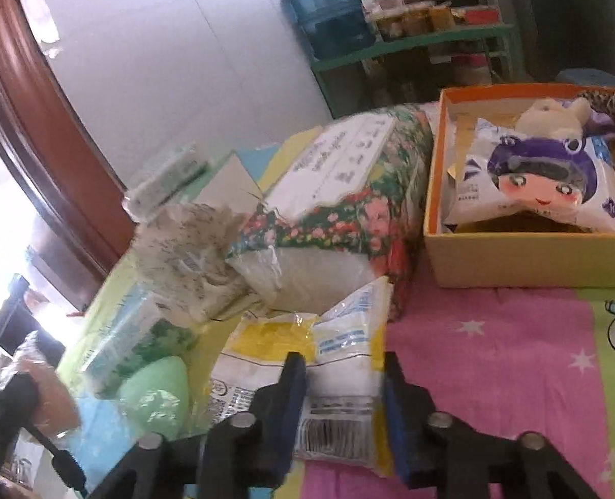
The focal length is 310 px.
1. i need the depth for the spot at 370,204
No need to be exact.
about 0.13m
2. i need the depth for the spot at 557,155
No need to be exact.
about 0.12m
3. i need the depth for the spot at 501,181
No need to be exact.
about 0.13m
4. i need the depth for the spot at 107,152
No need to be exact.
about 0.43m
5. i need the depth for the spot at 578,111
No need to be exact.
about 0.14m
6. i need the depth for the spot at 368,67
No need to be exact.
about 1.74m
